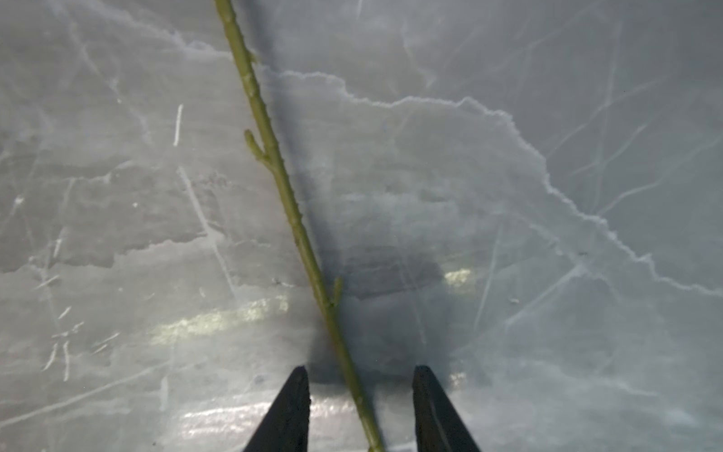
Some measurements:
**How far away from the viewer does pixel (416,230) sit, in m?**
Approx. 0.096 meters

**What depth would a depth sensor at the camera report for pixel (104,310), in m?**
Approx. 0.103 meters

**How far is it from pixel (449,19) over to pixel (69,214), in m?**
Approx. 0.131 meters

